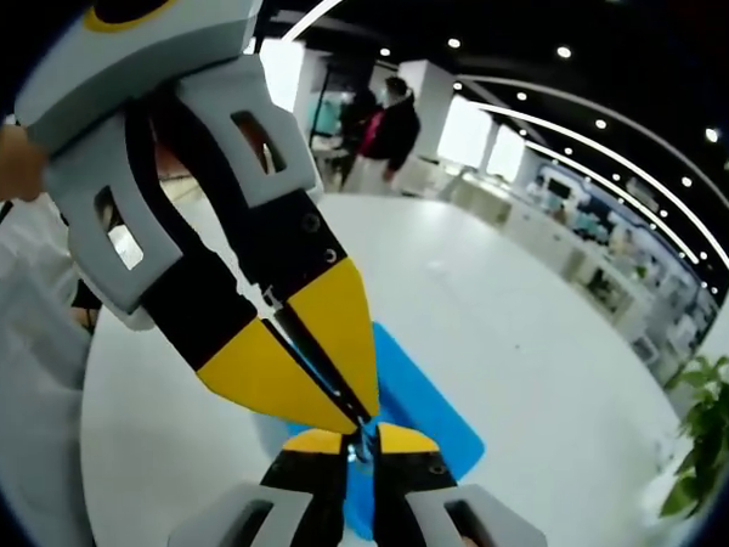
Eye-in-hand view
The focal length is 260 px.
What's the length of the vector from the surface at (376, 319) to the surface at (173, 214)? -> ~30.9 cm
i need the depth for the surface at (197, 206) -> ~54.9 cm
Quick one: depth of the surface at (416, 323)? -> ~35.2 cm
